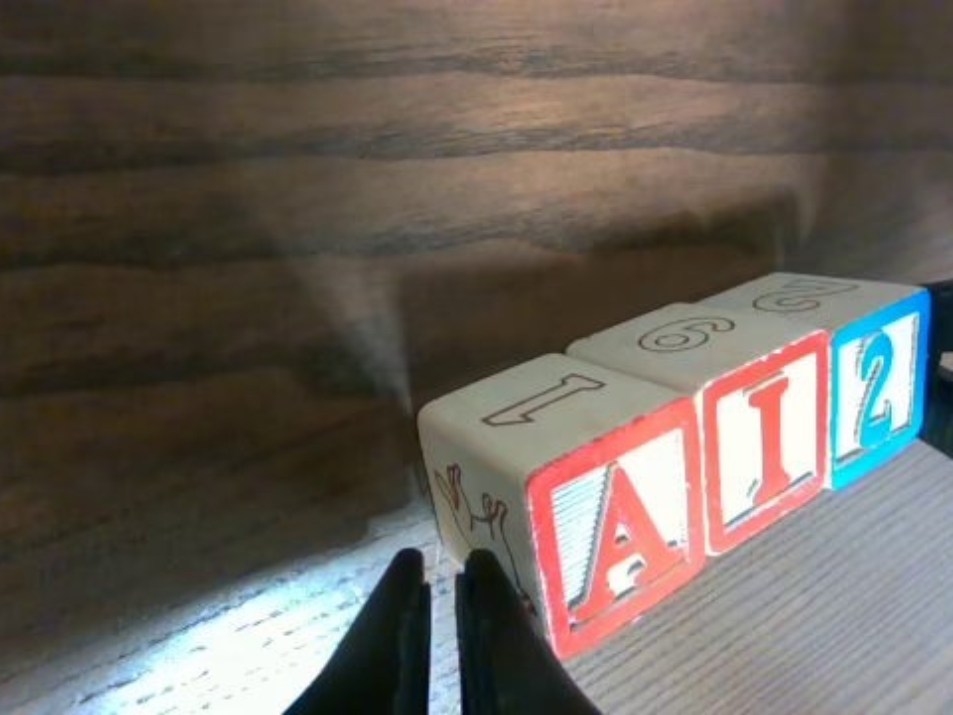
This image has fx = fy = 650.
- Left or right: which direction should I push the cube at pixel [874, 314] to widen its gap from the photo's centre line?
- Right.
- Moving leftward in the image from the cube at pixel [874, 314], is the gripper heading away from or toward the block at pixel [560, 443]?
- Toward.
- If you pan a magnifier downward starting at the photo's top edge, which of the block at pixel [560, 443] or the cube at pixel [874, 314] does it pass over first?
- The cube.
- Which side of the photo, bottom or top, should a crop start from so that the cube at pixel [874, 314] disappears before the block at pixel [560, 443]?
- Top.
